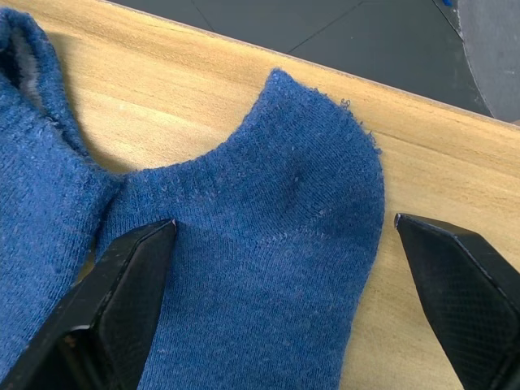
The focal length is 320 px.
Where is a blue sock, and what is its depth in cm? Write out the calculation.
Position in the image: (277, 211)
Endpoints: (101, 229), (380, 229)
Apparent span = 380 − 101 = 279 px
Physical span ≈ 8.8 cm
Distance from the camera = focal length × physical span / apparent span = 320 × 8.8 / 279 = 10.1 cm
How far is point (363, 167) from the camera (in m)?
0.103
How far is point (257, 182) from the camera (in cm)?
9.9
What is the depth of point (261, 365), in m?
0.095
